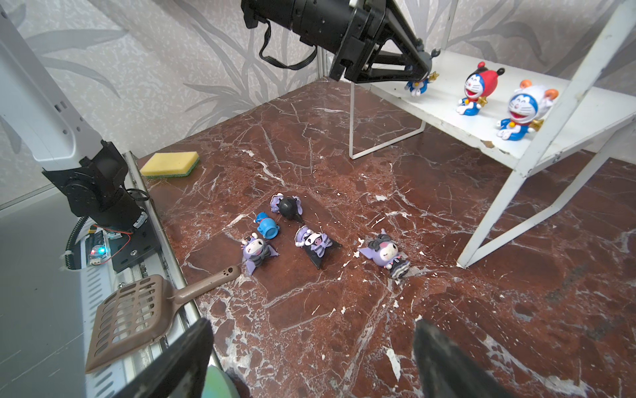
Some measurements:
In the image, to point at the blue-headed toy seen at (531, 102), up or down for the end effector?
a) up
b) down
a) up
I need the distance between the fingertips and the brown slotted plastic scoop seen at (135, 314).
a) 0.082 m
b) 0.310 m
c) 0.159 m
b) 0.310 m
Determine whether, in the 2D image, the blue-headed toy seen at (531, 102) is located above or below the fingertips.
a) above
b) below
a) above
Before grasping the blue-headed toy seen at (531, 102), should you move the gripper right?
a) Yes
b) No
a) Yes
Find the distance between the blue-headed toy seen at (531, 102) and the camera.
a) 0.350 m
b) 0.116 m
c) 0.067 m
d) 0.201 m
d) 0.201 m
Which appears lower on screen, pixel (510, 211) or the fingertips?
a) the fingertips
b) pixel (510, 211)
a) the fingertips
